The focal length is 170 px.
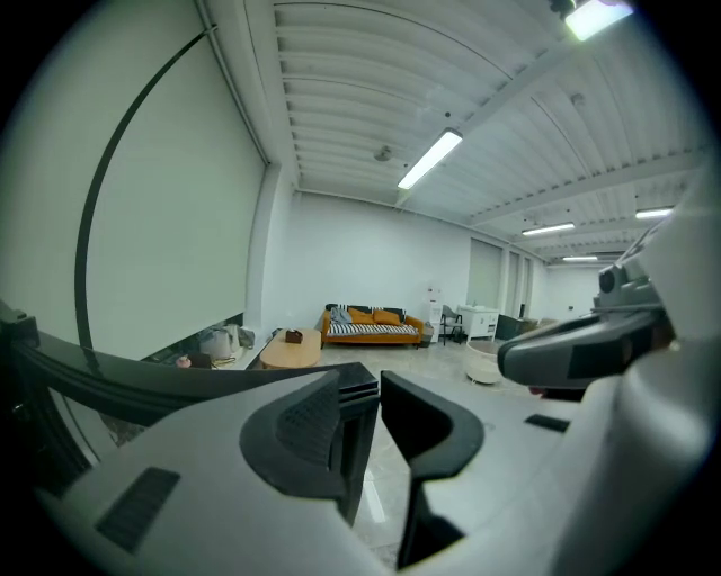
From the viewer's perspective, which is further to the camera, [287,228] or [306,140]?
[287,228]

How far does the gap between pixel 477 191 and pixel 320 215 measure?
294.6 centimetres

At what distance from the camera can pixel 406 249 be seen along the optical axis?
3480 millimetres

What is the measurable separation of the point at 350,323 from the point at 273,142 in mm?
2830

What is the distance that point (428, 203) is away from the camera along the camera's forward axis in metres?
3.31

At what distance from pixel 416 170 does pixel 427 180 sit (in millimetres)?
934

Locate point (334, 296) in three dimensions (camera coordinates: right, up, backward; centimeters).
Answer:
(-48.4, -15.7, -322.5)

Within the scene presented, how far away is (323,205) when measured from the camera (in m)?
3.07

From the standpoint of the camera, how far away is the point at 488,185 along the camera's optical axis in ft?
7.16

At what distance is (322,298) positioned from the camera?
3.18 metres

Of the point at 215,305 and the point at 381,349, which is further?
the point at 381,349

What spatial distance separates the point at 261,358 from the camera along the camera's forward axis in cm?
122.2

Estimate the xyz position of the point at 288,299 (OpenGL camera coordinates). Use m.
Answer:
(-1.311, -0.216, -3.037)

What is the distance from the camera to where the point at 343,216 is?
10.369 feet

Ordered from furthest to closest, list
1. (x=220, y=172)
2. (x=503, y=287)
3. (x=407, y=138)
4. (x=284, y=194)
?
1. (x=503, y=287)
2. (x=284, y=194)
3. (x=407, y=138)
4. (x=220, y=172)

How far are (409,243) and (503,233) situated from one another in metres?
3.15

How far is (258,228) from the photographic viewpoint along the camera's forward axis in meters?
1.91

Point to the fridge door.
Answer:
(169,378)
